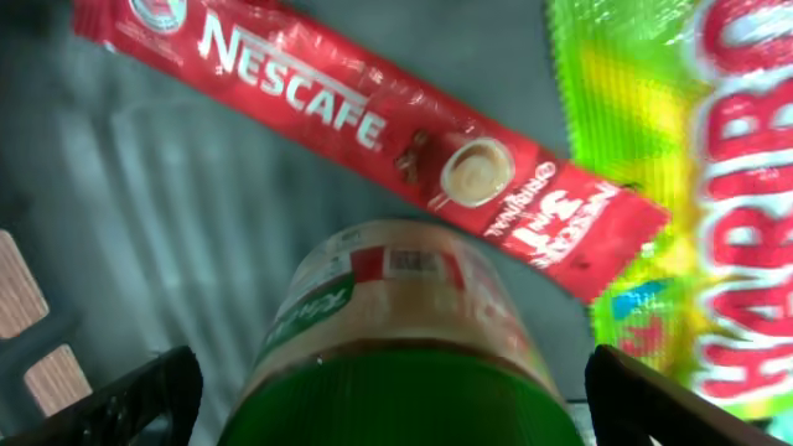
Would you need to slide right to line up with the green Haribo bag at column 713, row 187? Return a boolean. true
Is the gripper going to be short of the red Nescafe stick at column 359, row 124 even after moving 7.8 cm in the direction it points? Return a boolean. false
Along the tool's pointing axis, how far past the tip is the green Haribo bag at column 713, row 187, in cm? Measured along the approach axis, the fingertips are short of the green Haribo bag at column 713, row 187 by 2.0 cm.
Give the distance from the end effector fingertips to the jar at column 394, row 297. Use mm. The straight-line distance between the gripper tips and the jar at column 394, row 297 is 29 mm.
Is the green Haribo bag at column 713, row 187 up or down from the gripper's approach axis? In gripper coordinates, pointing straight at the green Haribo bag at column 713, row 187 requires the gripper to move up.
